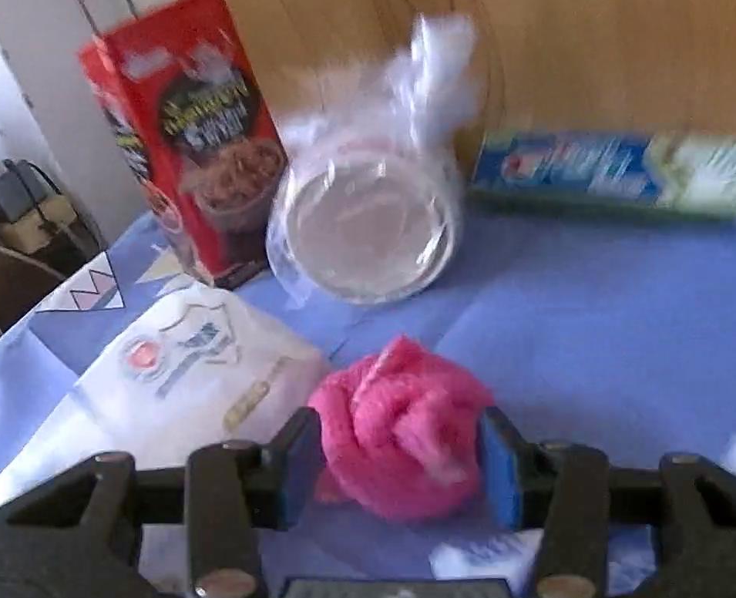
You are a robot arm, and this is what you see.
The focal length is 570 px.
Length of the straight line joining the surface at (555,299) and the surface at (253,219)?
Around 20.3 cm.
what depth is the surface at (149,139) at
30.9 cm.
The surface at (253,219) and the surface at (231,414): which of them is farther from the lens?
I'd go with the surface at (253,219).
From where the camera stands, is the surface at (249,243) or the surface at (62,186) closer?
It looks like the surface at (249,243) is nearer.
